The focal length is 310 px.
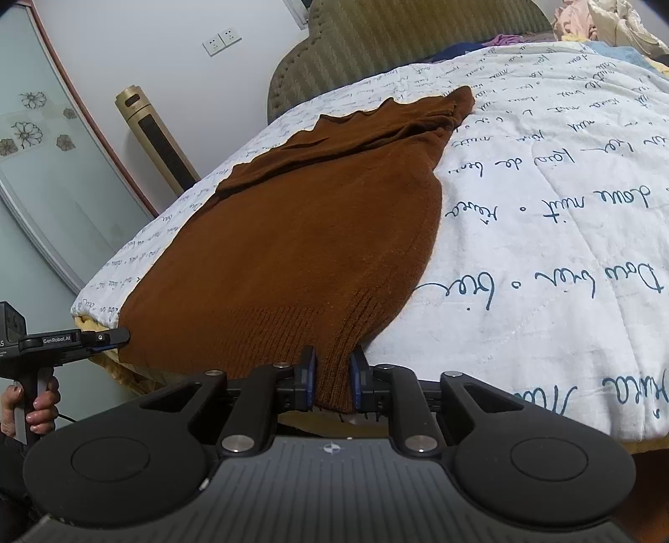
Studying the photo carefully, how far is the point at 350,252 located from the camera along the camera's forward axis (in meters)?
0.203

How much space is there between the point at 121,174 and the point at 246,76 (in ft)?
2.554

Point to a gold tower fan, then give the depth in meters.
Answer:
[155,142], 1.058 meters

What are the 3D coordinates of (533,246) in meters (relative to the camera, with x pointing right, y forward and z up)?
(0.116, 0.151, 0.019)

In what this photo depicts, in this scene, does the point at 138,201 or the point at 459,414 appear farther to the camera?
the point at 138,201

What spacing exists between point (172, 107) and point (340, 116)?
3.562 feet

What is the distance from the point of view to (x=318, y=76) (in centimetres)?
125.2

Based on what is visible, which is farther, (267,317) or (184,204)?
(184,204)

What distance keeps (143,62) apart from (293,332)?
1.619m

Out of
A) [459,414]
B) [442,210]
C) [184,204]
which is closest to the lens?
[459,414]

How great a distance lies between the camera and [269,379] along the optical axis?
8.8cm

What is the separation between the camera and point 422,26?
1.183 m

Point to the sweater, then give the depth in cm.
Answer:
[301, 242], 24.4 cm

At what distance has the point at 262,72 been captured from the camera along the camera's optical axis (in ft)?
3.999

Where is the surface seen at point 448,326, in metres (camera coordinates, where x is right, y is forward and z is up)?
(0.057, 0.144, -0.023)

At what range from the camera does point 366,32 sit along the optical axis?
3.833 ft

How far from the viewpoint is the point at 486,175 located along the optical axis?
215mm

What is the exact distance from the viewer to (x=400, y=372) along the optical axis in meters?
0.095

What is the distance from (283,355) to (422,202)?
0.460 ft
